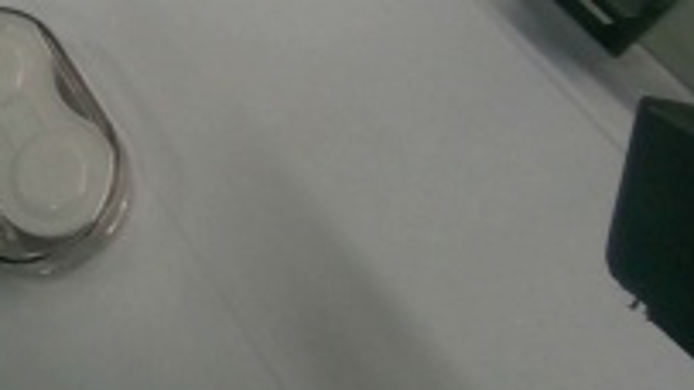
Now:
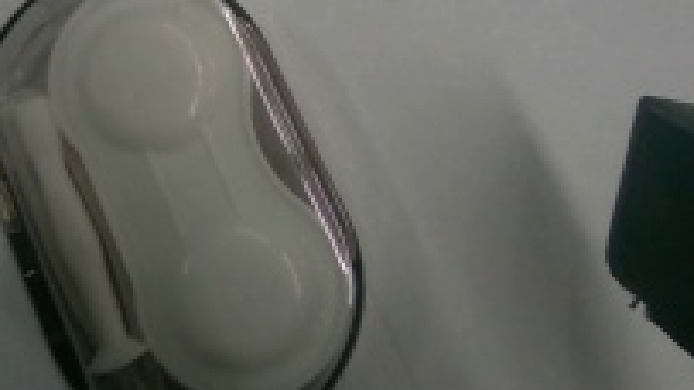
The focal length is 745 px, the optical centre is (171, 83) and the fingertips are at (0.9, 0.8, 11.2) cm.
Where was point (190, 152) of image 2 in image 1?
[19, 104]
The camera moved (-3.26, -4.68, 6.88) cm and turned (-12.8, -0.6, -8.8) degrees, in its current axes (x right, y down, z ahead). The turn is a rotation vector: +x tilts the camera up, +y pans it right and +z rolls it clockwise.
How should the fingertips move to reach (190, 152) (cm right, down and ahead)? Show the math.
In image 1: (19, 104)
Lens distortion: small
Corrected for the turn = (19, 104) rotated by (12.8, 0.6, 8.8) degrees = (35, -87)
Disparity in y = -87 - 152 = -239 px
Pixels from centre = -87 - 83 = -170 px
Depth = (focal length · move down - pixels from centre · move ahead) / disparity = (745 · (-4.68) - (-170) · 6.88) / (-239) = (-3486.6 - (-1169.6)) / (-239) = -2317 / (-239) = 9.7 cm
Right of the camera = (x - centre x) · depth / focal length = (190 - 171) · 9.7 / 745 = 0.2 cm
Down from the camera = (y - centre y) · depth / focal length = (152 - 83) · 9.7 / 745 = 0.9 cm
From the fingertips = (right, down, depth) - fingertips = (0.2, 0.9, 9.7) - (0.9, 0.8, 11.2) = (-0.7, 0.1, -1.5) cm
Between the fingers? yes
